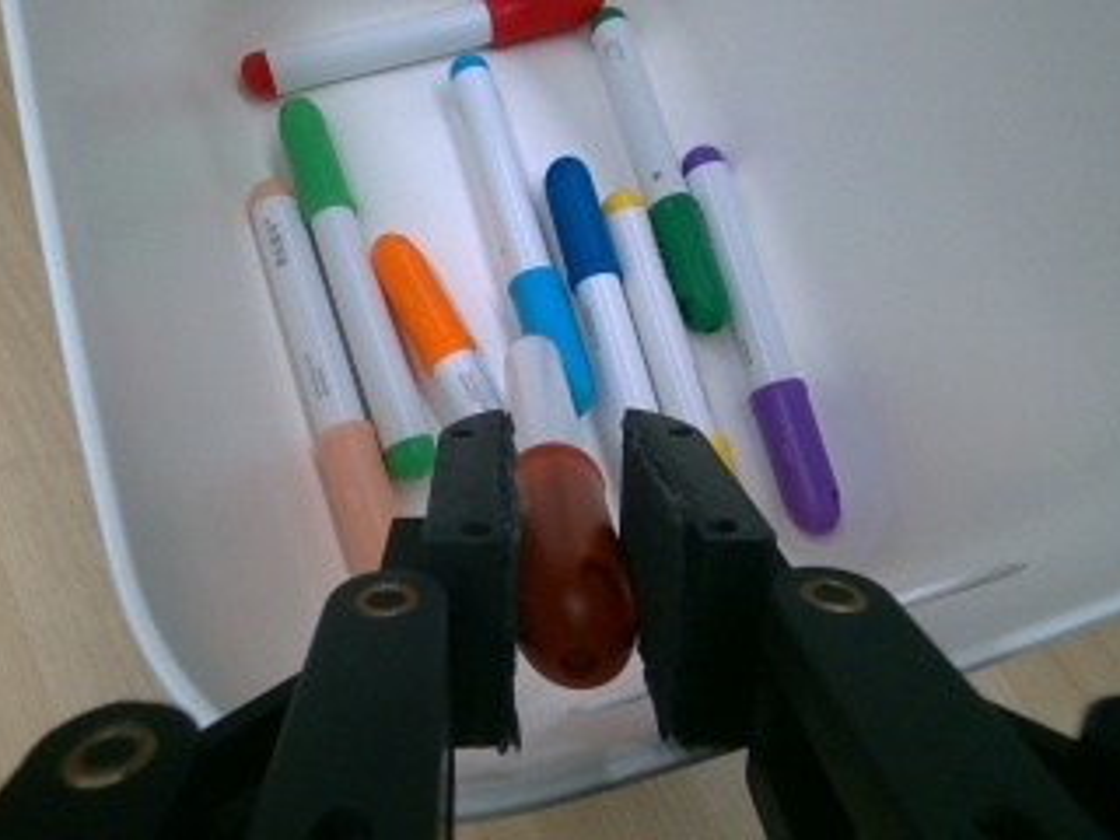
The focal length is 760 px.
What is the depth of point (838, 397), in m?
0.234
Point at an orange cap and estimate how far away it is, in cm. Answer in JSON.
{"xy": [414, 292], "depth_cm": 24.2}
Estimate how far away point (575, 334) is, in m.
0.241
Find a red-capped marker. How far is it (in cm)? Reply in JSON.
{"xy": [285, 68], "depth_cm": 26.3}
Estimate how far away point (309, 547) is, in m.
0.220
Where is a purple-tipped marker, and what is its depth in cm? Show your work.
Position in the image: (778, 393)
Opposite edges: (703, 149), (821, 534)
Size in pixels = √((821 - 703)² + (534 - 149)²) = 403 px
Actual size ≈ 13.4 cm
Depth = focal length · actual size / size in pixels = 760 · 13.4 / 403 = 25.3 cm
